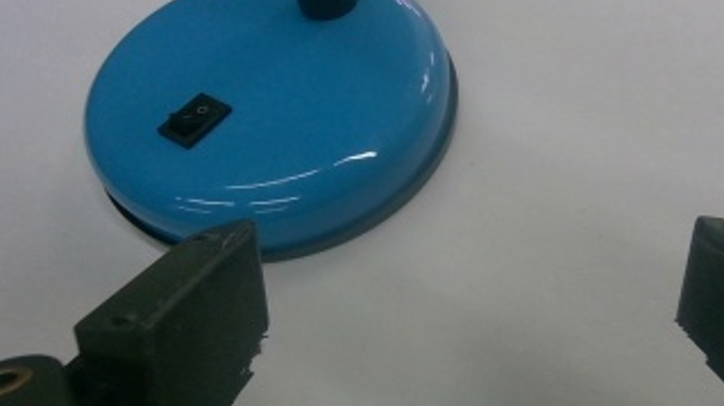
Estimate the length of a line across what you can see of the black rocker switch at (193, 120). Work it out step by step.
Real size: about 2.0 cm
Opposite edges: (172, 139), (216, 100)
Size in the image = sqrt((216 - 172)^2 + (139 - 100)^2) = 59 px
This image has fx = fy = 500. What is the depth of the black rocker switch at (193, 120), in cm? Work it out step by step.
Distance = focal length * real size / size in the image = 500 * 2.0 / 59 = 16.9 cm
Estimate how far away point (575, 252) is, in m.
0.165
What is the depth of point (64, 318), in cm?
16.2
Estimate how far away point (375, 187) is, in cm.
16.5
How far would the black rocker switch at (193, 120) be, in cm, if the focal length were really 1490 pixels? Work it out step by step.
Distance = focal length * real size / size in the image = 1490 * 2.0 / 59 = 50.5 cm
